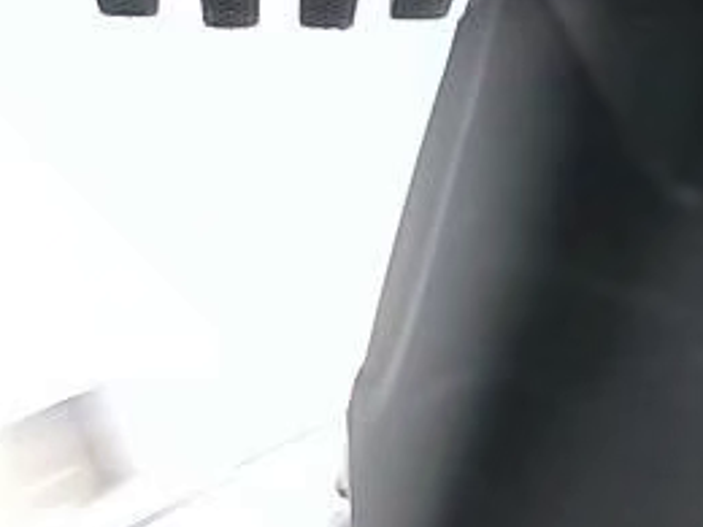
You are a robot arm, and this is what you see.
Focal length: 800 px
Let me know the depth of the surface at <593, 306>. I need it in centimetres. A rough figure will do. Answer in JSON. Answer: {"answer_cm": 5}
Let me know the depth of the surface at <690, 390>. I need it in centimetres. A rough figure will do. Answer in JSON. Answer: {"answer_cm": 5}
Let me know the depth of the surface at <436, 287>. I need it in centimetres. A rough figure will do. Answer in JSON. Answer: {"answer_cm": 6}
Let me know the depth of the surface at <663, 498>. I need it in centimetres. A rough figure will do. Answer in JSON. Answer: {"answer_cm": 6}
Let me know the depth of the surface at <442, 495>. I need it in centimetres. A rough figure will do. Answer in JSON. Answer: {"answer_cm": 6}
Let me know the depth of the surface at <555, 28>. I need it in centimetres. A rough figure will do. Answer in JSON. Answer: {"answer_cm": 5}
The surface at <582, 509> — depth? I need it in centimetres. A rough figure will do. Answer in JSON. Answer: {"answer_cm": 6}
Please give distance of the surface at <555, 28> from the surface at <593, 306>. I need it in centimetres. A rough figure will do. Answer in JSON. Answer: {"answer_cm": 2}
